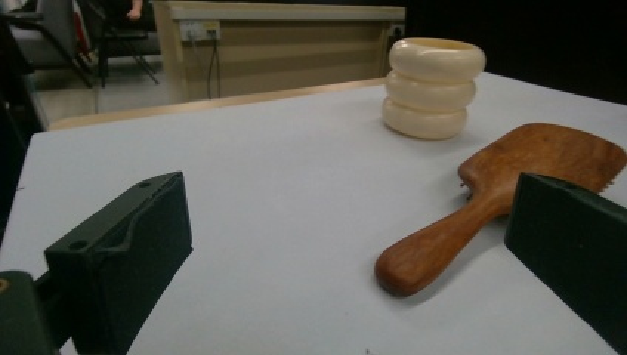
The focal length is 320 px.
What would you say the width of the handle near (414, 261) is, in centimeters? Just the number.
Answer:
2.3
